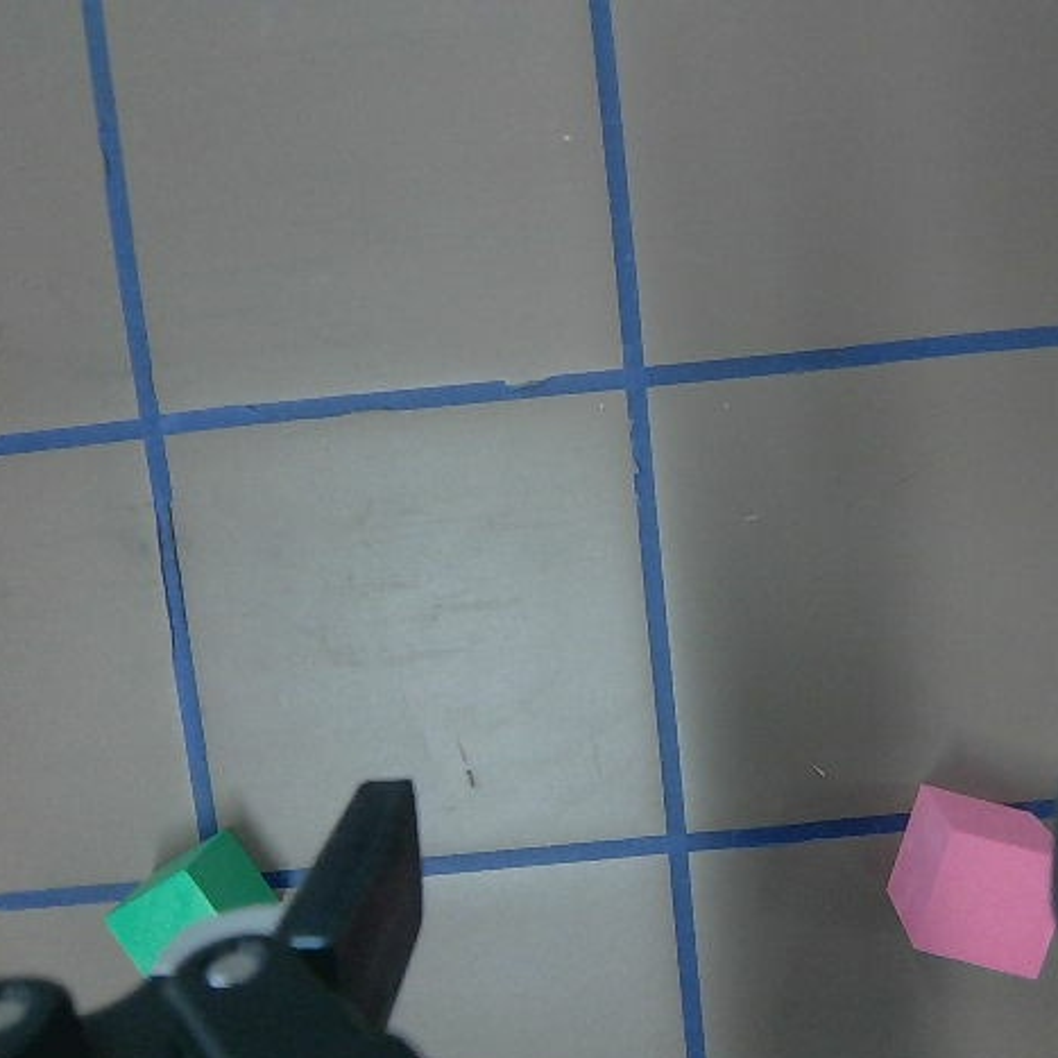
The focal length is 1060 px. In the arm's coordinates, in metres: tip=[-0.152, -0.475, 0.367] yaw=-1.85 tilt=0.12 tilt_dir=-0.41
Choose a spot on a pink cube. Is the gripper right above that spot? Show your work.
Pink cube: at (975, 859)
Where the gripper would land: (689, 551)
Offset right in the picture: about 0.124 m
Offset up in the picture: about -0.132 m
Picture right, in the arm's axes = (cos(yaw), sin(yaw)) = (cos(-1.85), sin(-1.85)) = (-0.276, -0.961)
Picture up, in the arm's axes = (-sin(yaw), cos(yaw)) = (0.961, -0.276)
Move = offset right * picture right + offset up * picture up = 0.124 * (-0.276, -0.961) + (-0.132) * (0.961, -0.276) = (-0.161, -0.083) m
Goal = tip + move = (-0.152, -0.475) + (-0.161, -0.083) = (-0.313, -0.558) m
Length of the move = sqrt((-0.161)^2 + (-0.083)^2) = 0.181 m
Lined up (within 0.02 m)? 0.181 >= 0.02, so no
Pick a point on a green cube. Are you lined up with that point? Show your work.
Green cube: at (216, 877)
Where the gripper would land: (689, 551)
Offset right in the picture: about -0.229 m
Offset up in the picture: about -0.153 m
Picture right, in the arm's axes = (cos(yaw), sin(yaw)) = (cos(-1.85), sin(-1.85)) = (-0.276, -0.961)
Picture up, in the arm's axes = (-sin(yaw), cos(yaw)) = (0.961, -0.276)
Move = offset right * picture right + offset up * picture up = -0.229 * (-0.276, -0.961) + (-0.153) * (0.961, -0.276) = (-0.084, 0.262) m
Goal = tip + move = (-0.152, -0.475) + (-0.084, 0.262) = (-0.236, -0.213) m
Length of the move = sqrt((-0.084)^2 + 0.262^2) = 0.275 m
Lined up (within 0.02 m)? 0.275 >= 0.02, so no
